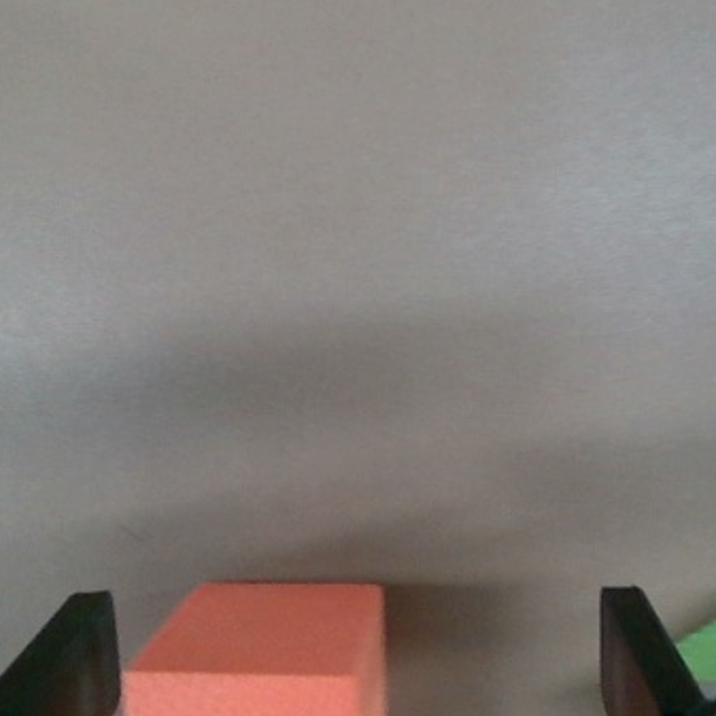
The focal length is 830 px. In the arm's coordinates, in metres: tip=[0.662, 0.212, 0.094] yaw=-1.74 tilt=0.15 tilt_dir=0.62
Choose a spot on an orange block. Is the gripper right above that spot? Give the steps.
Orange block: pixel (256, 691)
Going straight down, the gripper lands at: (410, 489)
Gap right in the image ≈ -0.033 m
Gap up in the image ≈ -0.038 m
Image right, in the arm's axes = (cos(yaw), sin(yaw)) = (cos(-1.74), sin(-1.74)) = (-0.168, -0.986)
Image up, in the arm's axes = (-sin(yaw), cos(yaw)) = (0.986, -0.168)
Move = gap right * image right + gap up * image up = -0.033 * (-0.168, -0.986) + (-0.038) * (0.986, -0.168) = (-0.032, 0.039) m
Goal = tip + move = (0.662, 0.212) + (-0.032, 0.039) = (0.630, 0.251) m
Distance to move = sqrt((-0.032)^2 + 0.039^2) = 0.050 m
Lined up (within 0.02 m)? 0.050 >= 0.02, so no
